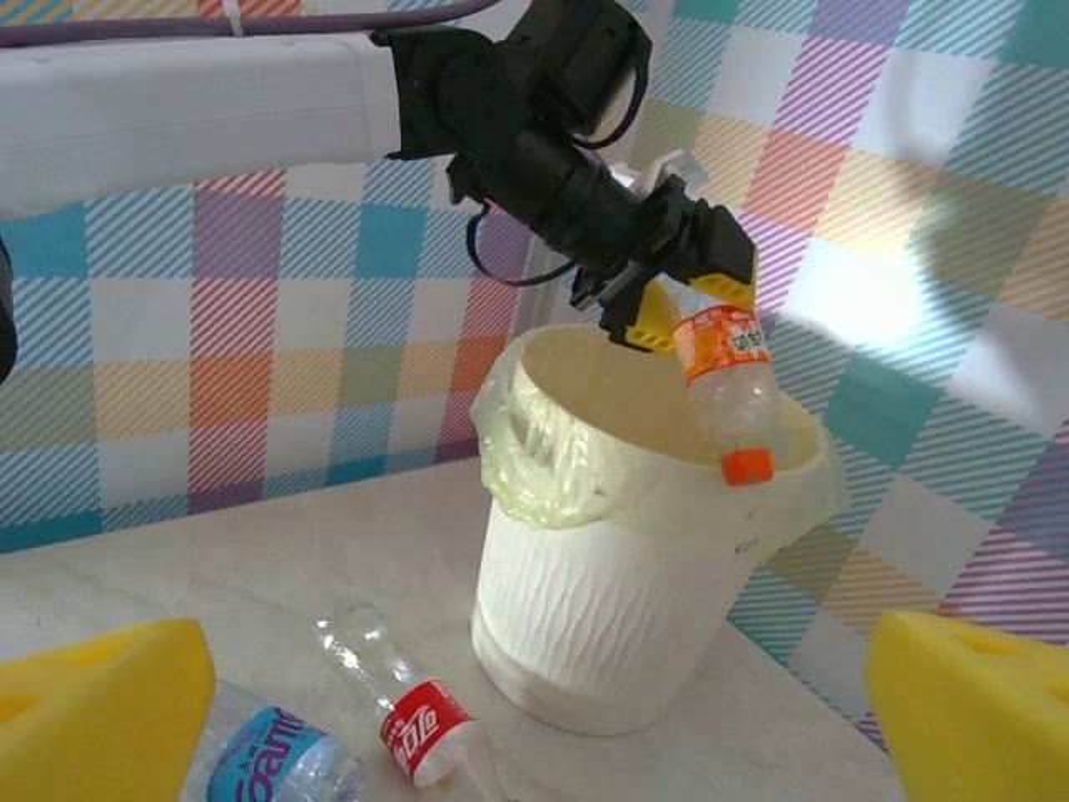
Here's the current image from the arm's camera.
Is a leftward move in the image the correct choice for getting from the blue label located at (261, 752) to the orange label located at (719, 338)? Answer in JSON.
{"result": "no"}
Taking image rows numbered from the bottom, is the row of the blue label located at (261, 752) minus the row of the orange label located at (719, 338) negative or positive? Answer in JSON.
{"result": "negative"}
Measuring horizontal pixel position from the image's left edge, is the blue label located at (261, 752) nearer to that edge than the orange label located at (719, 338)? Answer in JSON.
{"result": "yes"}
